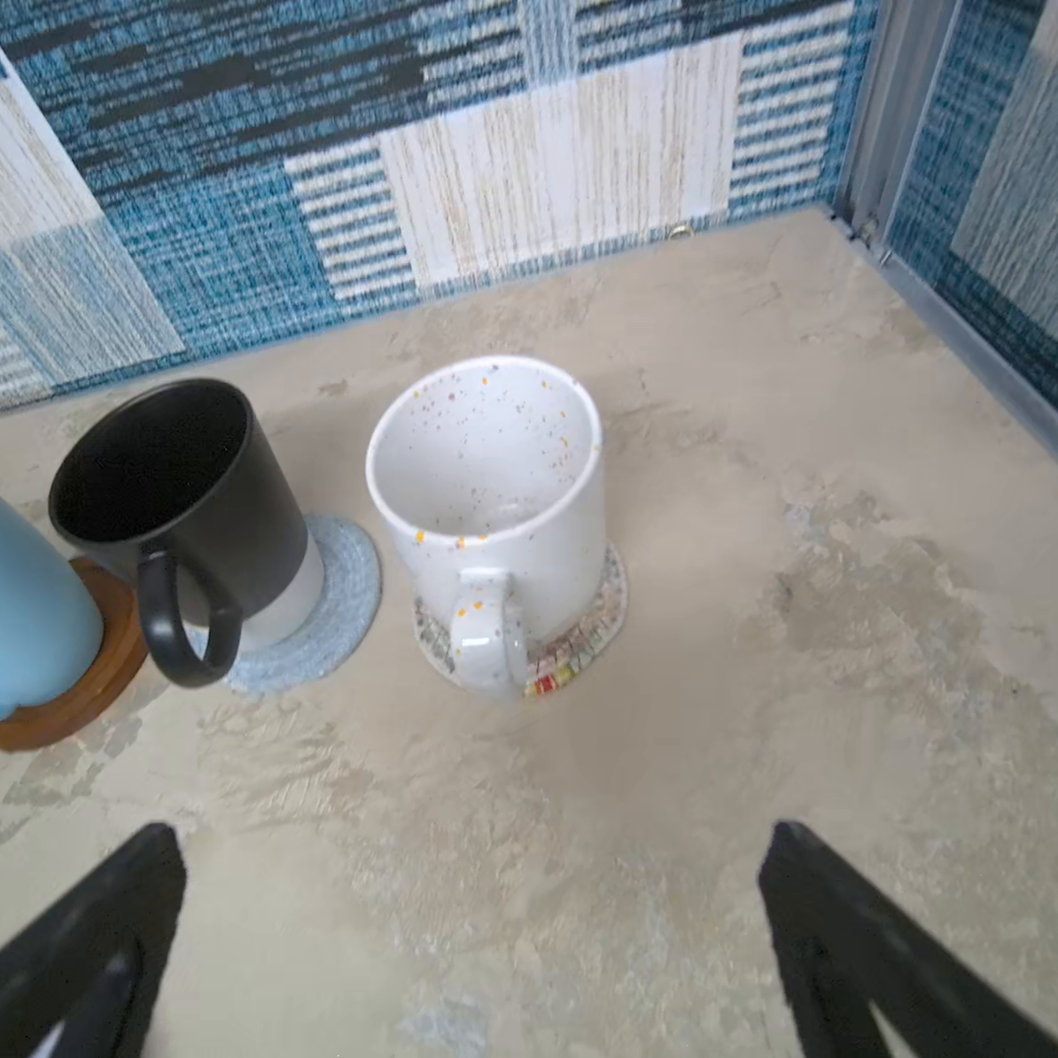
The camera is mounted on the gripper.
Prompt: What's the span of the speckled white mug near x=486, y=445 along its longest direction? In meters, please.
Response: I'd put the speckled white mug near x=486, y=445 at 0.113 meters.

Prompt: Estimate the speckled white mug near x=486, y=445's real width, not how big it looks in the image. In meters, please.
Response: Probably around 0.075 meters.

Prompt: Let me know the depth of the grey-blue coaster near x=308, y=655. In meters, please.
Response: Roughly 0.299 meters from the viewpoint.

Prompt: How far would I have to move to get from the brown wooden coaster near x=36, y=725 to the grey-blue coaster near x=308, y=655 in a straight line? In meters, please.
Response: roughly 0.144 meters

